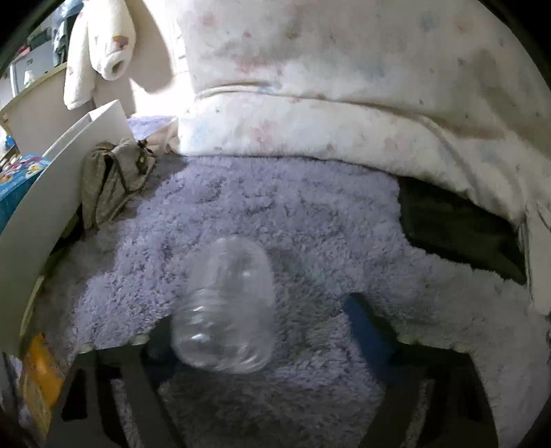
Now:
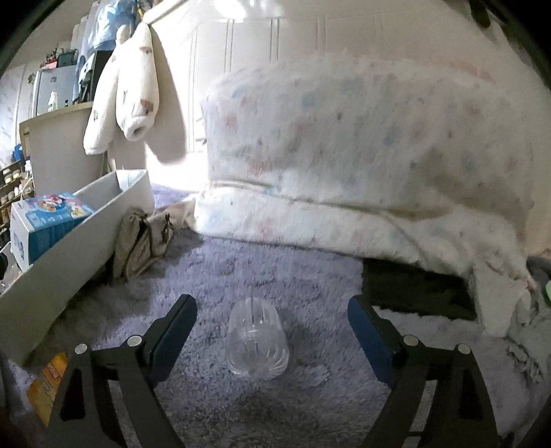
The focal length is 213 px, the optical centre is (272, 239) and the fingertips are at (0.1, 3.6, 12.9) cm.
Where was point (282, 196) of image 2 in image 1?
[283, 94]
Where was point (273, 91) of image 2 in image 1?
out of view
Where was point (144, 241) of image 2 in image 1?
[112, 178]
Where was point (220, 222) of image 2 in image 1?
[205, 135]
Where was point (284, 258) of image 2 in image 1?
[288, 173]
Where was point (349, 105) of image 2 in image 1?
out of view
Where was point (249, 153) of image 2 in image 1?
[234, 49]
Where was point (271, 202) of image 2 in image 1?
[268, 102]
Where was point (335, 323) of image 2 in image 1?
[364, 279]
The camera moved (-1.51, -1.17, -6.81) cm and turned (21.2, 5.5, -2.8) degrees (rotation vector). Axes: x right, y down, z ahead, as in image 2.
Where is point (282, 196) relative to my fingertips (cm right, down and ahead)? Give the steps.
Match in image 1: (283, 94)
Lens distortion: too large to triangulate
Depth by eye ~ 27.8 cm
Right of the camera ~ 1.3 cm
Down from the camera ~ -5.8 cm
Offset = (right, down, depth) - fingertips = (1.3, -5.8, 27.8) - (0.1, 3.6, 12.9) = (1.2, -9.4, 14.9) cm
Between the fingers? no
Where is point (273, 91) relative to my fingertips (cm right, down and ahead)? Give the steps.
Match in image 1: out of view, so can't triangulate
Depth by eye ~ 23.0 cm
Right of the camera ~ 0.1 cm
Down from the camera ~ -19.6 cm
Offset = (right, down, depth) - fingertips = (0.1, -19.6, 23.0) - (0.1, 3.6, 12.9) = (0.0, -23.2, 10.1) cm
Between the fingers? no
